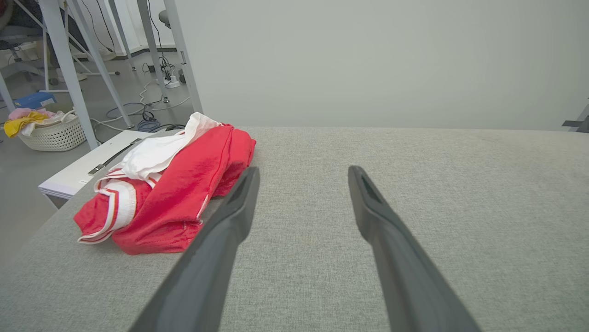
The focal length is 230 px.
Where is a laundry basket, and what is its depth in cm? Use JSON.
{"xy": [60, 136], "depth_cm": 99.7}
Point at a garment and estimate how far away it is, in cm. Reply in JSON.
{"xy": [144, 212], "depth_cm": 22.5}
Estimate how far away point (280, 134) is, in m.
0.429
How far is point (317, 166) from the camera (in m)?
0.338
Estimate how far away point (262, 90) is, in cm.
66.1
